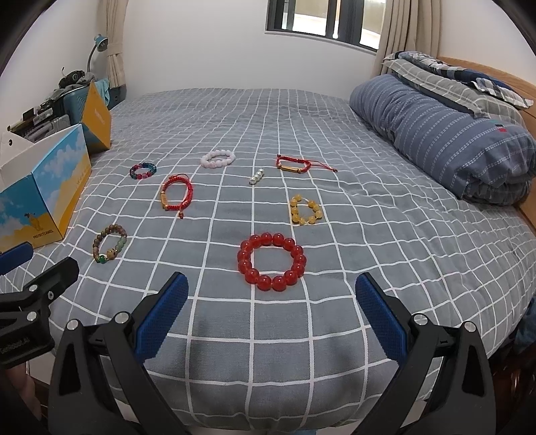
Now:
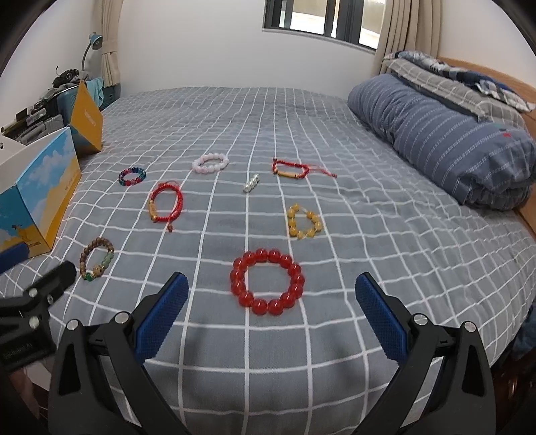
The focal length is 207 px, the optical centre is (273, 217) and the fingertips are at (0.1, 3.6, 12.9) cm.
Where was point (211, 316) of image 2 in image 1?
[219, 291]
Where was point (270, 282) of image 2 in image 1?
[274, 262]
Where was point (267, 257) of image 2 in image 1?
[271, 240]
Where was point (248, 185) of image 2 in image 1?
[254, 178]
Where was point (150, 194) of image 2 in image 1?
[161, 186]
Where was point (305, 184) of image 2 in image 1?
[307, 177]
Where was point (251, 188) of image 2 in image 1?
[256, 180]
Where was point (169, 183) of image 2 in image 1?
[180, 176]
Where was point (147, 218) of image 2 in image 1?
[159, 207]
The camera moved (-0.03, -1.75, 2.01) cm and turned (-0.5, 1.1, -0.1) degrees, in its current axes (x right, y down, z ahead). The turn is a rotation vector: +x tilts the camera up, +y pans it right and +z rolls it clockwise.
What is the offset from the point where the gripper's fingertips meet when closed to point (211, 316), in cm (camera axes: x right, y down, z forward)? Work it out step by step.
In image 1: (219, 291)
Lens distortion: too large to triangulate
Depth ≈ 15.2 cm
Right of the camera ≈ -5.1 cm
Down from the camera ≈ 8.2 cm
Offset = (right, down, depth) - fingertips = (-5.1, 8.2, 15.2) - (0.1, 3.6, 12.9) = (-5.2, 4.6, 2.3) cm
Between the fingers? no
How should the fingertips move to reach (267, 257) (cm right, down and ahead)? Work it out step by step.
In image 1: (271, 240)
Lens distortion: small
Corrected for the turn = (271, 240) rotated by (0.5, -1.1, 0.1) degrees = (267, 238)
Parallax in y = 238 - 257 = -19 px
Pixels from centre = 238 - 217 = 21 px
Depth = (focal length × move down - pixels from centre × move ahead) / parallax = (207 × (-1.75) - 21 × 2.01) / (-19) = (-362.25 - 42.21) / (-19) = -404.46 / (-19) = 21.3 cm
Right of the camera = (x - centre x) × depth / focal length = (267 - 273) × 21.3 / 207 = -0.6 cm
Down from the camera = (y - centre y) × depth / focal length = (257 - 217) × 21.3 / 207 = 4.1 cm
Offset = (right, down, depth) - fingertips = (-0.6, 4.1, 21.3) - (0.1, 3.6, 12.9) = (-0.7, 0.5, 8.4) cm
Between the fingers? no
